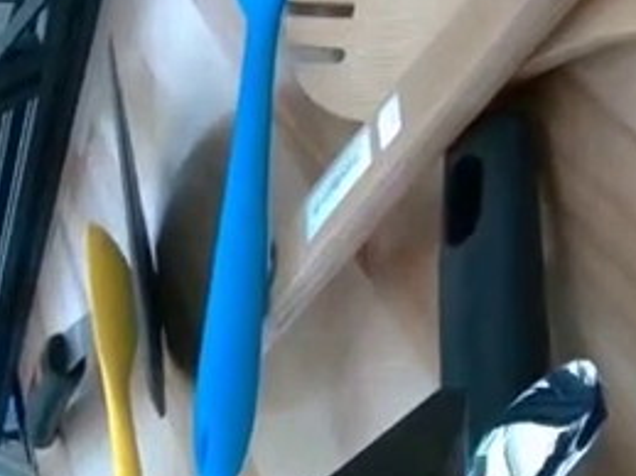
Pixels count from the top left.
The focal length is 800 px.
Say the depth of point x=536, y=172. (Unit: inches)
6.0 inches.
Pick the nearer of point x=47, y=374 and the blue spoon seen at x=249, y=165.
The blue spoon seen at x=249, y=165.
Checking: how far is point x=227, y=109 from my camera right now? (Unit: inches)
12.0 inches.
